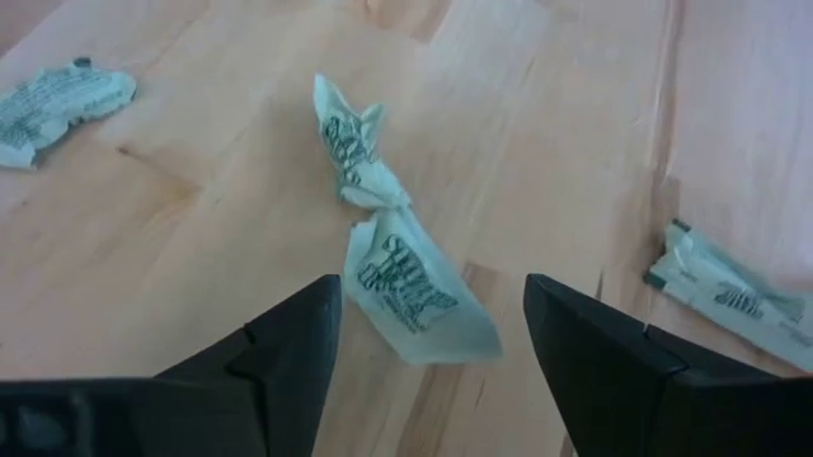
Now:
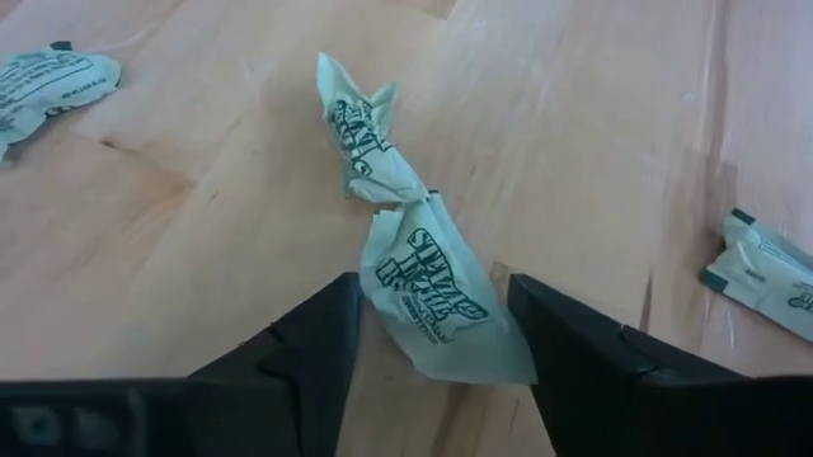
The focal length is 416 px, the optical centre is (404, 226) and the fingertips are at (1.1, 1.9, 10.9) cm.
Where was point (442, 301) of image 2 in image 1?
[418, 296]
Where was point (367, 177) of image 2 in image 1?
[357, 185]
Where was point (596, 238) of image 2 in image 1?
[556, 241]
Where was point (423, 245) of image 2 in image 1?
[397, 249]
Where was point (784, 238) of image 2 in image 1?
[713, 244]
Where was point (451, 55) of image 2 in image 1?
[432, 77]
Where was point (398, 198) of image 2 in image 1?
[383, 204]
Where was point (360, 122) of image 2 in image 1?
[351, 137]
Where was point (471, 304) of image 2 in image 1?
[443, 295]
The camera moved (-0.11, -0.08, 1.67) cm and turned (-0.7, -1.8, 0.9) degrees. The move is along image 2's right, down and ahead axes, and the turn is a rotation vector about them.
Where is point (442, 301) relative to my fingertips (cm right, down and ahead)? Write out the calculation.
Match in image 1: (418, 296)
Lens distortion: small
Corrected for the turn = (418, 296) rotated by (0.7, 1.8, -0.9) degrees = (432, 291)
Disparity in x = 432 - 442 = -10 px
Pixels from centre = 432 - 404 = 28 px
Depth = (focal length · move right - pixels from centre · move ahead) / disparity = (416 · (-0.11) - 28 · 1.67) / (-10) = (-45.76 - 46.76) / (-10) = -92.52 / (-10) = 9.3 cm
Right of the camera = (x - centre x) · depth / focal length = (442 - 404) · 9.3 / 416 = 0.8 cm
Down from the camera = (y - centre y) · depth / focal length = (301 - 226) · 9.3 / 416 = 1.7 cm
From the fingertips = (right, down, depth) - fingertips = (0.8, 1.7, 9.3) - (1.1, 1.9, 10.9) = (-0.3, -0.2, -1.6) cm
Would closing now pinch that exact spot? yes
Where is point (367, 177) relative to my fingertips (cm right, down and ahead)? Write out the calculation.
Match in image 1: (357, 185)
Lens distortion: small
Corrected for the turn = (357, 185) rotated by (0.7, 1.8, -0.9) degrees = (369, 181)
Disparity in y = 181 - 177 = 4 px, too small to triangulate
Depth ≈ 11.2 cm
Right of the camera = (x - centre x) · depth / focal length = (367 - 404) · 11.2 / 416 = -1.0 cm
Down from the camera = (y - centre y) · depth / focal length = (177 - 226) · 11.2 / 416 = -1.3 cm
From the fingertips = (right, down, depth) - fingertips = (-1.0, -1.3, 11.2) - (1.1, 1.9, 10.9) = (-2.1, -3.2, 0.3) cm
Would closing now pinch that exact spot? no
